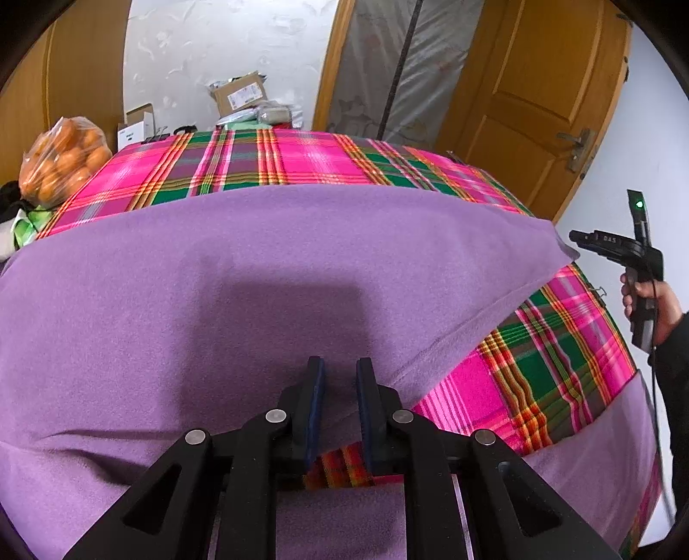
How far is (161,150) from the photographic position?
0.947 feet

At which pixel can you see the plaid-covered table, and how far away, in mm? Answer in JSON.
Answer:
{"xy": [301, 159], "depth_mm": 308}

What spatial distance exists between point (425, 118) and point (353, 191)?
1594mm

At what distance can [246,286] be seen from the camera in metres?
0.148

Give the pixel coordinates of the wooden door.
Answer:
[538, 86]

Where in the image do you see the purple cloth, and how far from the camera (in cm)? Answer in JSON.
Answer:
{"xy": [267, 280], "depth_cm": 15.4}

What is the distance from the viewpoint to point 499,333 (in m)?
0.177

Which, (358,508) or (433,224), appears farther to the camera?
(433,224)

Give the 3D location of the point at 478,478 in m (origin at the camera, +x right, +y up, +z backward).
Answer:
(0.036, -0.049, -0.052)

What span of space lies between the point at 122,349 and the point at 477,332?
219 millimetres

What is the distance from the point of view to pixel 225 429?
98 mm

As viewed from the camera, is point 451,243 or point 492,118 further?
point 492,118

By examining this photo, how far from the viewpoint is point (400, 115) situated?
4.338 ft

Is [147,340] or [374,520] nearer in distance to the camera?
[374,520]

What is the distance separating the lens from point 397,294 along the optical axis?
0.564ft

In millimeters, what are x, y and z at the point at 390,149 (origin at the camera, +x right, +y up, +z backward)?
(86, 263, -421)

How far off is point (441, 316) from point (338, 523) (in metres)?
0.137

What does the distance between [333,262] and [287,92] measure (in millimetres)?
1168

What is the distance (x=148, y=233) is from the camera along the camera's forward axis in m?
0.156

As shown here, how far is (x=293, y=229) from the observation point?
18.8 cm
